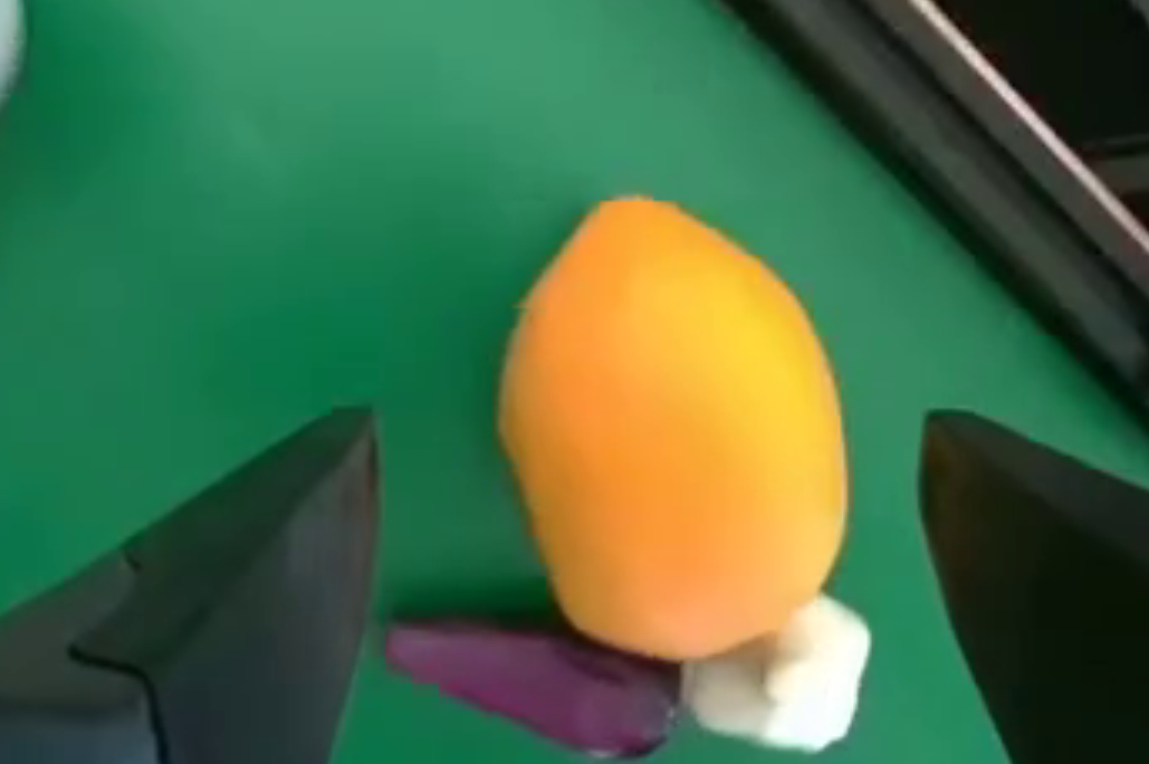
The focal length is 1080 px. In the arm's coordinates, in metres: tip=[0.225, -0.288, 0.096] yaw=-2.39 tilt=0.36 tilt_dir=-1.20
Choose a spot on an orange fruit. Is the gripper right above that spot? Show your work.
Orange fruit: pixel (671, 464)
Where the gripper would land: (576, 390)
Error right in the image ≈ 0.013 m
Error up in the image ≈ -0.011 m
Image right, in the arm's axes = (cos(yaw), sin(yaw)) = (cos(-2.39), sin(-2.39)) = (-0.731, -0.683)
Image up, in the arm's axes = (-sin(yaw), cos(yaw)) = (0.683, -0.731)
Move = error right × image right + error up × image up = 0.013 × (-0.731, -0.683) + (-0.011) × (0.683, -0.731) = (-0.017, -0.001) m
Target = tip + move = (0.225, -0.288) + (-0.017, -0.001) = (0.208, -0.289) m
Distance to move = √((-0.017)² + (-0.001)²) = 0.017 m
Lined up (within 0.02 m)? 0.017 < 0.02, so yes
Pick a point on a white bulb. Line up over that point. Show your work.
White bulb: pixel (778, 678)
Where the gripper would land: (576, 390)
Error right in the image ≈ 0.036 m
Error up in the image ≈ -0.052 m
Image right, in the arm's axes = (cos(yaw), sin(yaw)) = (cos(-2.39), sin(-2.39)) = (-0.731, -0.683)
Image up, in the arm's axes = (-sin(yaw), cos(yaw)) = (0.683, -0.731)
Move = error right × image right + error up × image up = 0.036 × (-0.731, -0.683) + (-0.052) × (0.683, -0.731) = (-0.062, 0.013) m
Target = tip + move = (0.225, -0.288) + (-0.062, 0.013) = (0.163, -0.275) m
Distance to move = √((-0.062)² + 0.013²) = 0.063 m
Already lined up (within 0.02 m)? 0.063 ≥ 0.02, so no
